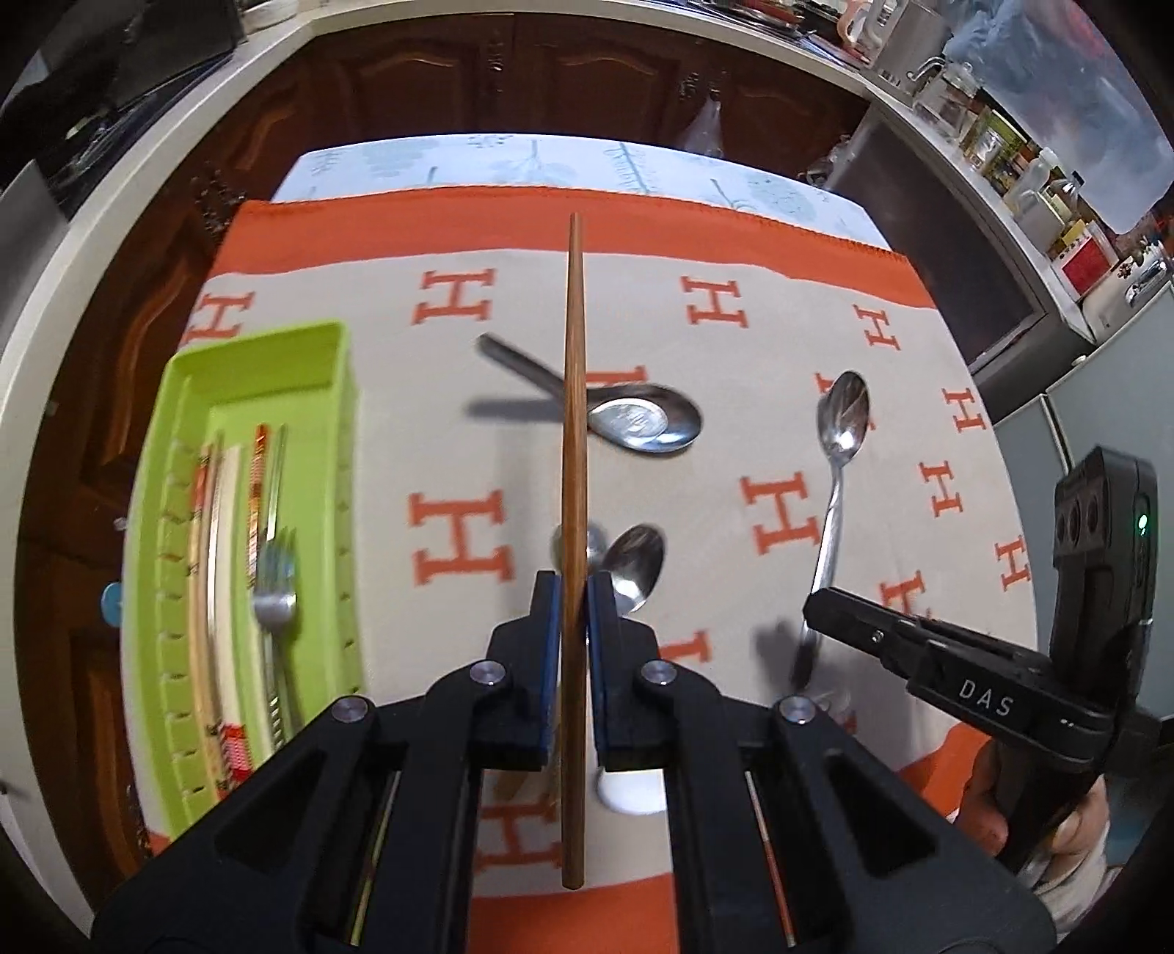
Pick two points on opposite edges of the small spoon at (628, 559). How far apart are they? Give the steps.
Actual size: about 2.9 cm
Edges: (611, 543), (655, 586)
Size in the image = sqrt((655 - 611)^2 + (586 - 543)^2) = 62 px
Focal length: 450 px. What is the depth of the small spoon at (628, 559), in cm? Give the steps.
Depth = focal length * actual size / size in the image = 450 * 2.9 / 62 = 21.0 cm
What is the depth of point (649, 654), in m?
0.085
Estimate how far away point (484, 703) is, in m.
0.071
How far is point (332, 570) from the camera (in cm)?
15.1
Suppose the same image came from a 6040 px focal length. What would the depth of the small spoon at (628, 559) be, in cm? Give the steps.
Depth = focal length * actual size / size in the image = 6040 * 2.9 / 62 = 282.5 cm
